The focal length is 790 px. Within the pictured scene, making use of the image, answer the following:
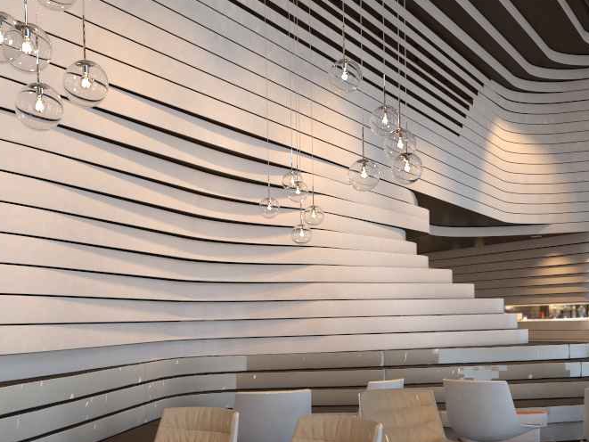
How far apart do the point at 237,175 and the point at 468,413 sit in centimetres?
285

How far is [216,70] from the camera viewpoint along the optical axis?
665cm

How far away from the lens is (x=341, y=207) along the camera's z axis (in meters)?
8.55

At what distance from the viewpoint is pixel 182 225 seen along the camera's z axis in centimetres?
665

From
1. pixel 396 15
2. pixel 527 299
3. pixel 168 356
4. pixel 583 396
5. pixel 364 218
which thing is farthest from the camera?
pixel 527 299

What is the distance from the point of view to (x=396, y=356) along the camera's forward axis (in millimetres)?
8110

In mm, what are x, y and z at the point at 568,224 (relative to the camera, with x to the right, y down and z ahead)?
(4940, 92, 14782)

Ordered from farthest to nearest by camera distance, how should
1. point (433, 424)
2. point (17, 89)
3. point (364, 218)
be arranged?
point (364, 218), point (433, 424), point (17, 89)

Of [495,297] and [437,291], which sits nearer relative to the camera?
[437,291]

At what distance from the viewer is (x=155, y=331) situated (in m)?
6.75

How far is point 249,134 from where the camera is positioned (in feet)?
23.4

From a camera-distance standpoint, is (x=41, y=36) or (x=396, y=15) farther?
(x=396, y=15)

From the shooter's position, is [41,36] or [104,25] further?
[104,25]

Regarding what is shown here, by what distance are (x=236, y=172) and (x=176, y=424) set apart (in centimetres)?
314

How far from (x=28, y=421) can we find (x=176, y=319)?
102 inches

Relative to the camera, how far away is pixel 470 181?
41.6 ft

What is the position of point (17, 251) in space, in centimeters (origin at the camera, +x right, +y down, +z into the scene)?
(-166, 18, 464)

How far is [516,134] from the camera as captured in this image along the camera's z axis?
14.9 meters

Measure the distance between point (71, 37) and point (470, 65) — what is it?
896 centimetres

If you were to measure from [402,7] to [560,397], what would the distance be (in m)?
5.34

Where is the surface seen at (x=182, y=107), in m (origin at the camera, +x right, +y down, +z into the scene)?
(-0.86, -0.86, 6.20)

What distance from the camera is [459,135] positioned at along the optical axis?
40.5 ft

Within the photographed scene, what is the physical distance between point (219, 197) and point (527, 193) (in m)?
9.21
